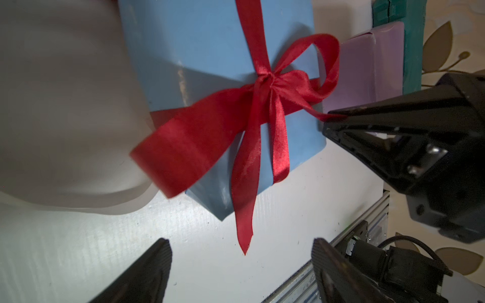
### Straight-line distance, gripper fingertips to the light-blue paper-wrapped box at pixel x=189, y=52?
4 inches

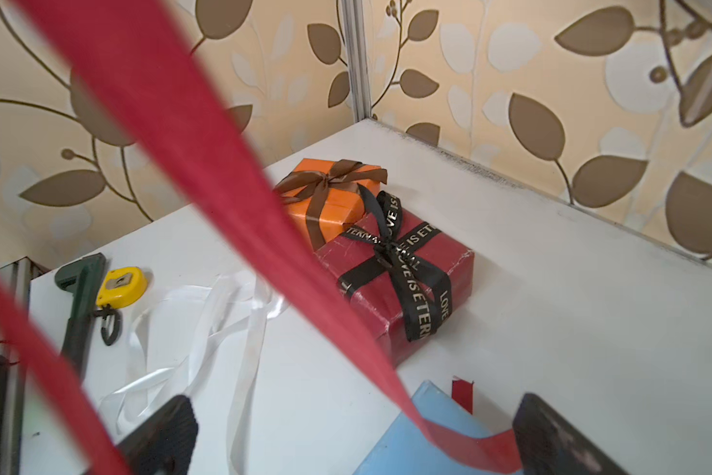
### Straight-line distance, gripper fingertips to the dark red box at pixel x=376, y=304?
9 inches

